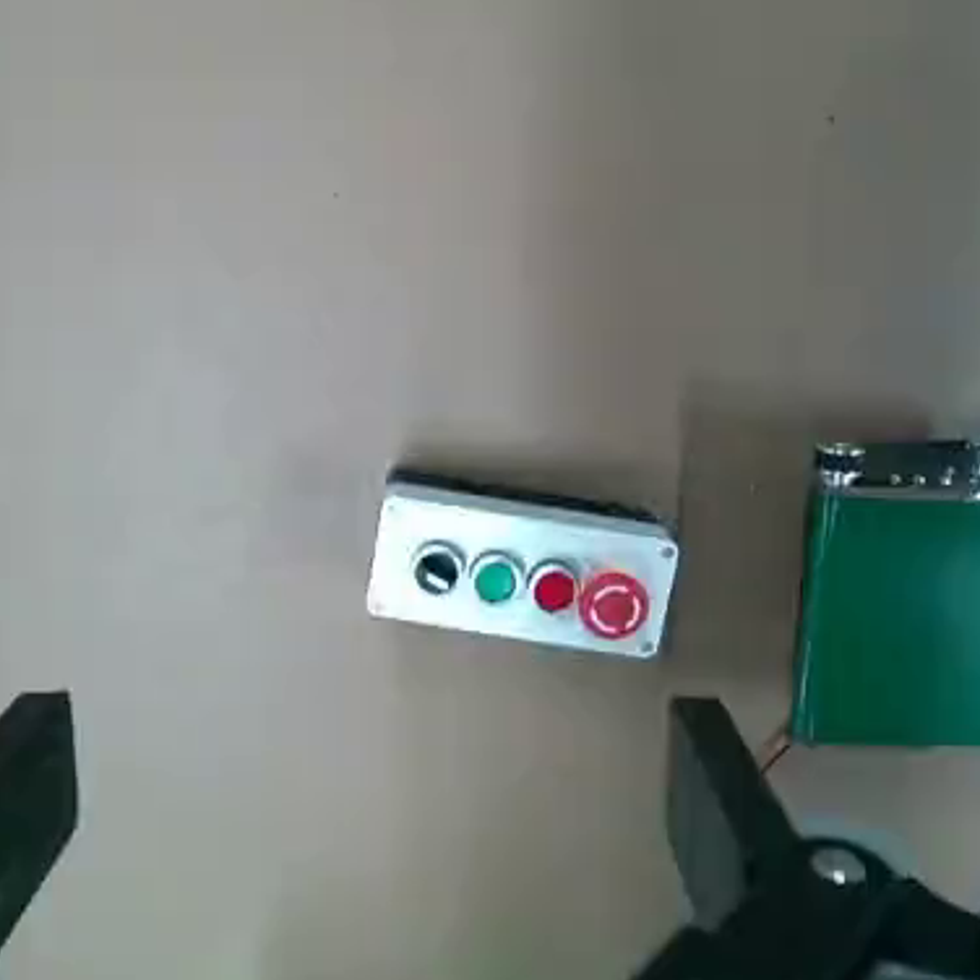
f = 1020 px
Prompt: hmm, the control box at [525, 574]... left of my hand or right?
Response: Right, as far as I can tell.

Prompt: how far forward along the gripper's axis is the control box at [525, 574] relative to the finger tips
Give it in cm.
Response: About 40.2 centimeters along the axis.

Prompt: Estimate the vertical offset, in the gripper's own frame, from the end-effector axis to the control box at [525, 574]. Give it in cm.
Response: Go 10.8 centimeters down.

